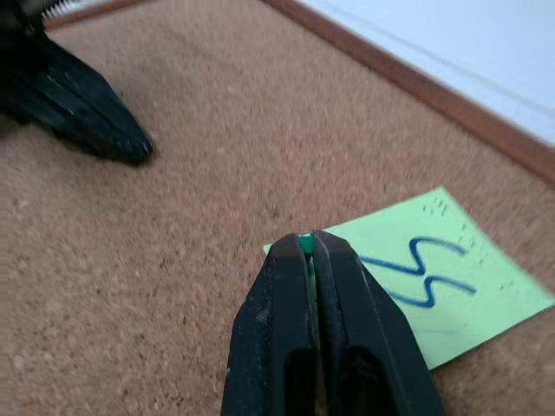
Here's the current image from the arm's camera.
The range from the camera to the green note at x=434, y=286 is 110 millimetres.
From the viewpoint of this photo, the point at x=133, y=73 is 194 millimetres away.
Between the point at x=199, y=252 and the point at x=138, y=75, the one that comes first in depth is the point at x=199, y=252.
